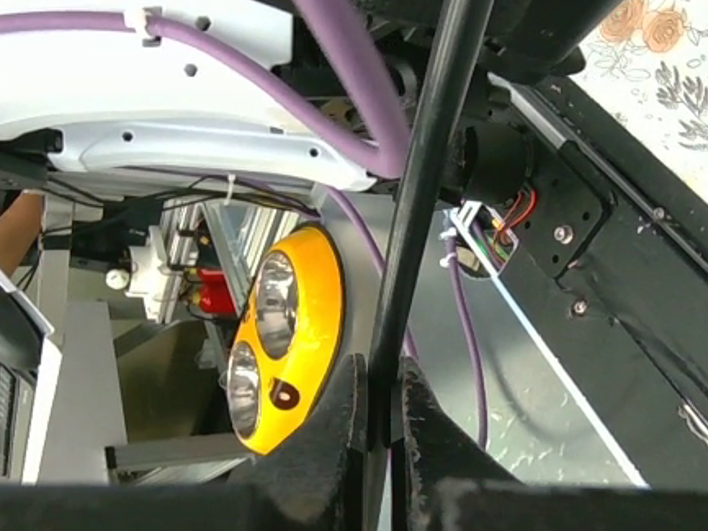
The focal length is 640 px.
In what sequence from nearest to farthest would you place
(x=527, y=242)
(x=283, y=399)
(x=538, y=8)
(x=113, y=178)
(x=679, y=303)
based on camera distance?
(x=538, y=8) < (x=679, y=303) < (x=527, y=242) < (x=113, y=178) < (x=283, y=399)

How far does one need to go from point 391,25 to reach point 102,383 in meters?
2.487

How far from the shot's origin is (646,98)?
1.366ft

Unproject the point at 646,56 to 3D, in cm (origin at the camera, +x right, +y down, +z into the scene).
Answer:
(19.4, -13.9, 41.8)

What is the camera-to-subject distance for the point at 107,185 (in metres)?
0.728

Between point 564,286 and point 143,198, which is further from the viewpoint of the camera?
point 143,198

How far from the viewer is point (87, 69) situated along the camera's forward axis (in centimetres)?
26.8

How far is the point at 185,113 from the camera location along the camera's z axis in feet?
0.927

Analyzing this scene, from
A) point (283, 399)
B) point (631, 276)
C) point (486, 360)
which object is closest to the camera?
point (631, 276)

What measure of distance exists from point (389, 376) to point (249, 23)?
176 mm

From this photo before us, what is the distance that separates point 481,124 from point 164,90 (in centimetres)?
26.6

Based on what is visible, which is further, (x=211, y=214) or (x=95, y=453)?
(x=95, y=453)

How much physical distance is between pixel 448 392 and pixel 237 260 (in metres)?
0.588

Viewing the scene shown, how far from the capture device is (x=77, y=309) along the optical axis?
2.711 metres

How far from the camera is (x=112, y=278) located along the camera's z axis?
4.599ft

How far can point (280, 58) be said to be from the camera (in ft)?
0.818

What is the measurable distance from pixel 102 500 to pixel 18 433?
799 mm

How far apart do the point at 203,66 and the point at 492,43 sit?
4.62 inches

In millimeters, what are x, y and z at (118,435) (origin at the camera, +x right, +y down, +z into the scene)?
(-835, 606, 2287)

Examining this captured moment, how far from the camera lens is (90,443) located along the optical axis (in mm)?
2215

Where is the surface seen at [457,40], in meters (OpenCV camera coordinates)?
(0.016, -0.035, 0.099)

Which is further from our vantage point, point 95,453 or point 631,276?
point 95,453

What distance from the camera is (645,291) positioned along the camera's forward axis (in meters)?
0.409
